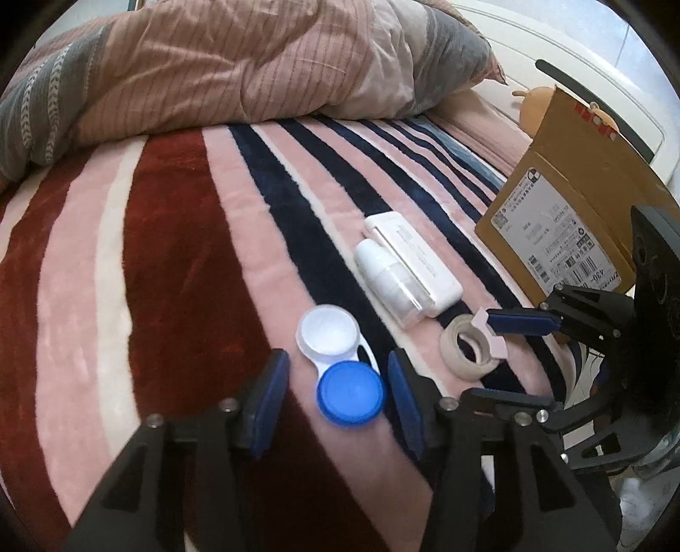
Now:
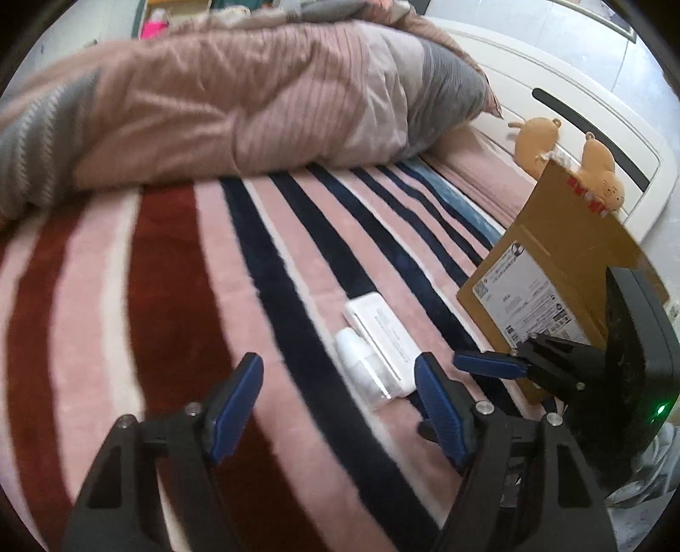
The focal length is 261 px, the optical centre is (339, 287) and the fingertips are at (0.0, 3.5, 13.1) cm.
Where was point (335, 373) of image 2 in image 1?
[357, 287]
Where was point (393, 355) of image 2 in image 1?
[420, 268]
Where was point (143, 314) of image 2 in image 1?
[144, 232]
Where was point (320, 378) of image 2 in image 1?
[340, 292]
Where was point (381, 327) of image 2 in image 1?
[404, 240]
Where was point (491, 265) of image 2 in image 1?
[508, 194]
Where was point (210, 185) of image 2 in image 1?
[217, 129]
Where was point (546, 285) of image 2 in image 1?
[566, 209]
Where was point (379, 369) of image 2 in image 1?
[407, 278]
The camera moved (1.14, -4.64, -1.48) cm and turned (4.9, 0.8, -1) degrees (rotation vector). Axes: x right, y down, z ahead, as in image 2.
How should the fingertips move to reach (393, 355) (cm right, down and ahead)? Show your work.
In image 1: (420, 268)
Lens distortion: small
Corrected for the turn = (420, 268) rotated by (-4.9, -0.8, 1) degrees = (416, 292)
Shift in y = 292 - 355 = -63 px
Pixels from centre = 292 - 287 = 5 px
Depth = (focal length · move down - pixels from centre · move ahead) / shift = (261 · (-4.64) - 5 · (-1.48)) / (-63) = (-1211.04 - (-7.4)) / (-63) = -1203.64 / (-63) = 19.1 cm
Right of the camera ≈ 4.1 cm
Down from the camera ≈ 5.1 cm
From the fingertips = (right, down, depth) - fingertips = (4.1, 5.1, 19.1) - (0.0, 3.5, 13.1) = (4.1, 1.6, 6.0) cm
Would the fingertips close on that exact spot? no
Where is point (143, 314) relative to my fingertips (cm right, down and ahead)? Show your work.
In image 1: (144, 232)
Lens distortion: too large to triangulate
Depth by eye ≈ 15.0 cm
Right of the camera ≈ -14.3 cm
Down from the camera ≈ 2.0 cm
From the fingertips = (right, down, depth) - fingertips = (-14.3, 2.0, 15.0) - (0.0, 3.5, 13.1) = (-14.3, -1.5, 1.9) cm
Would the fingertips close on that exact spot? no
